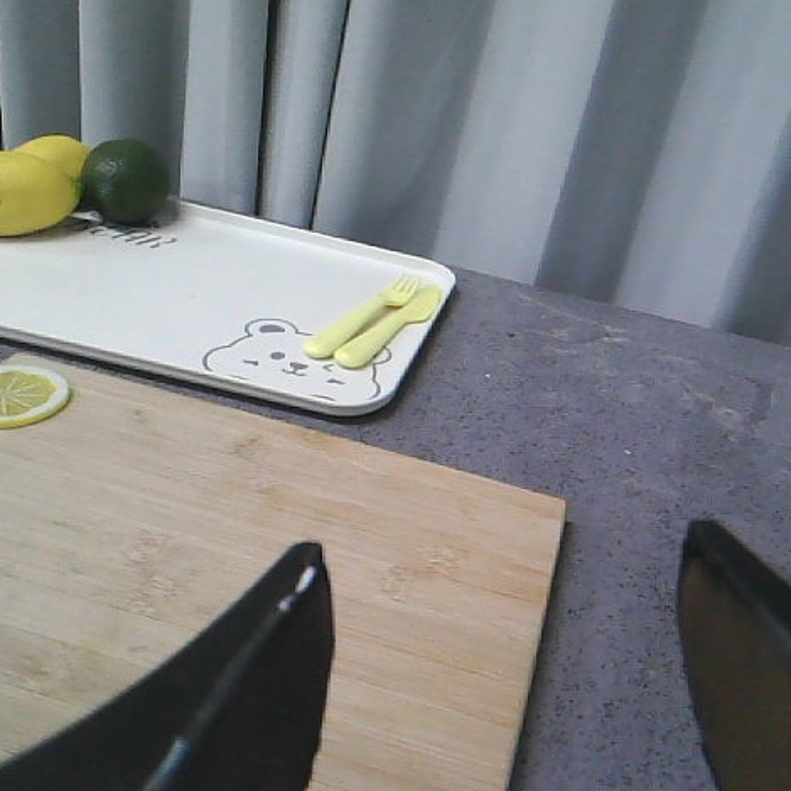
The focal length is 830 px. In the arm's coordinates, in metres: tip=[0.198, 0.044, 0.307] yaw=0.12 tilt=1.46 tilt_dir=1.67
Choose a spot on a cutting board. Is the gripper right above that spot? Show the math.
Cutting board: at (120, 516)
Spot straight below the gripper: below the image
Error right in the image: about -0.150 m
Error up in the image: about 0.215 m
Image right, in the arm's axes = (cos(yaw), sin(yaw)) = (cos(0.12), sin(0.12)) = (0.993, 0.120)
Image up, in the arm's axes = (-sin(yaw), cos(yaw)) = (-0.120, 0.993)
Move = error right * image right + error up * image up = -0.150 * (0.993, 0.120) + 0.215 * (-0.120, 0.993) = (-0.175, 0.195) m
Target = tip + move = (0.198, 0.044) + (-0.175, 0.195) = (0.023, 0.239) m
Length of the move = sqrt((-0.175)^2 + 0.195^2) = 0.262 m
Lined up (within 0.02 m)? 0.262 >= 0.02, so no
